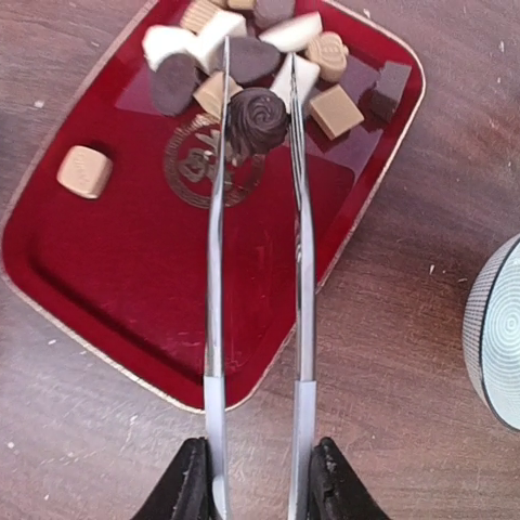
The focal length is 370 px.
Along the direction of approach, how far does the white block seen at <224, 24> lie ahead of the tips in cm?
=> roughly 15.2 cm
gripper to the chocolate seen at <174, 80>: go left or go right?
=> left
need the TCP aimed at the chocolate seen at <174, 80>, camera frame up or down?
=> up
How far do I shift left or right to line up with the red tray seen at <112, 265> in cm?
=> left: 8.0 cm
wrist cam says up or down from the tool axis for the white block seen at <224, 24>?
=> up
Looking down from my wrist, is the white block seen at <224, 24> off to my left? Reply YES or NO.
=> YES
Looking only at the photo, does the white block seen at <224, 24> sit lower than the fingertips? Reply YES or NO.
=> NO
